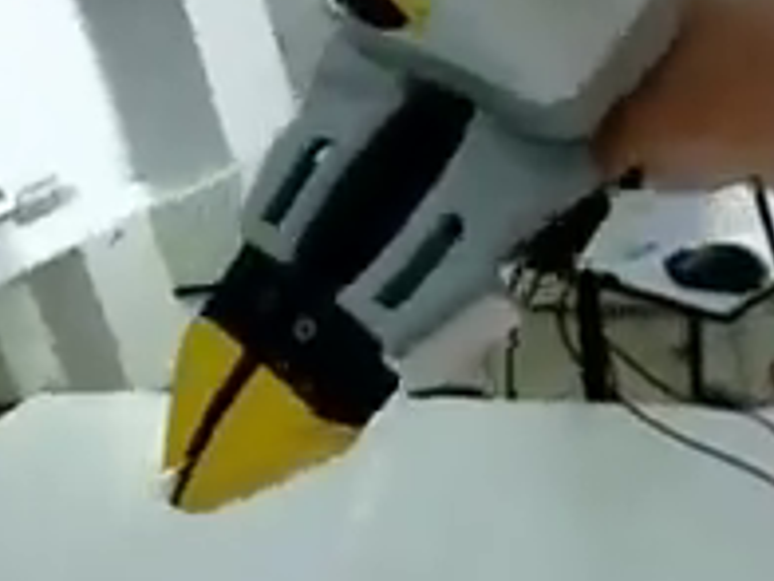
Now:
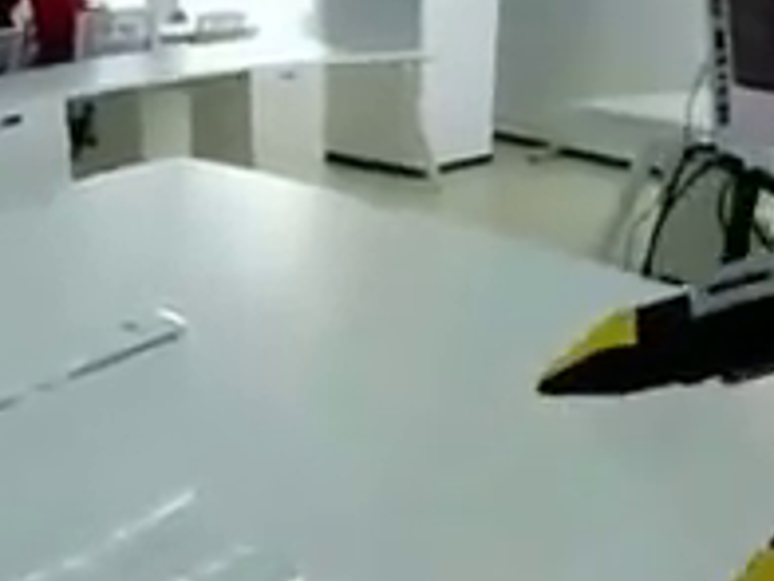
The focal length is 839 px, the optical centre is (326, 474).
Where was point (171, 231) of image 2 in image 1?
[58, 495]
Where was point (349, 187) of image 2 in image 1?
hidden
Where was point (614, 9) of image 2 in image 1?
hidden
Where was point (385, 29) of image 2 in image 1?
[193, 151]
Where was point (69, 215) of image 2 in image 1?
out of view
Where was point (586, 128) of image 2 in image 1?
hidden
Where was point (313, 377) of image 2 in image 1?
out of view
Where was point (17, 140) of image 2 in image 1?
out of view
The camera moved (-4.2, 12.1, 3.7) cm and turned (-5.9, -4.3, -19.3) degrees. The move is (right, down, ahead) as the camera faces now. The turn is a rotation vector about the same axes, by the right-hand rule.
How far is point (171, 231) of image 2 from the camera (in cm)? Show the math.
Match in image 1: (58, 495)
Lens distortion: too large to triangulate
Depth by eye ≈ 96.9 cm
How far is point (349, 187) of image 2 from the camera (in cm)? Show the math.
Match in image 1: hidden, so can't triangulate
Depth by eye ≈ 405.7 cm
